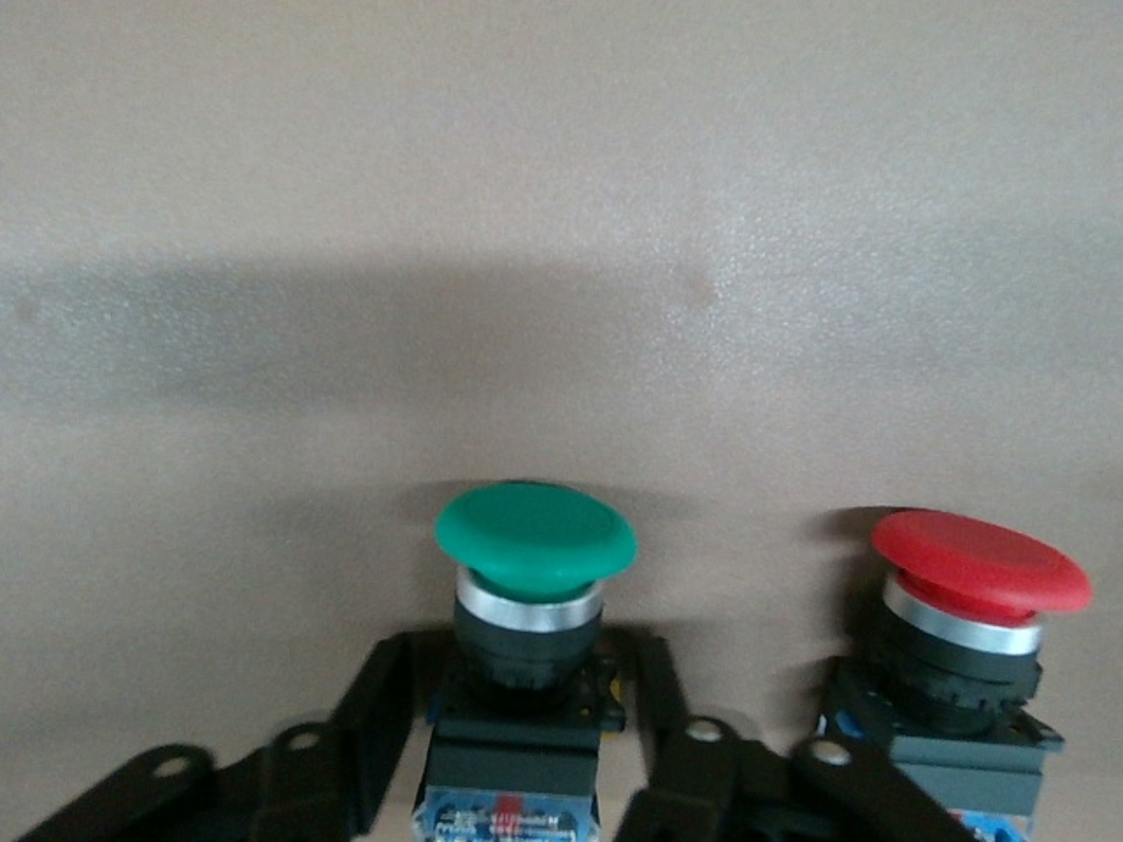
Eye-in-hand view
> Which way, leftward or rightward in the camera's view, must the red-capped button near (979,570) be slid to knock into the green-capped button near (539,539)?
Leftward.
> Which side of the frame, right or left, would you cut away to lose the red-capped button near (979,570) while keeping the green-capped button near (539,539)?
Right.
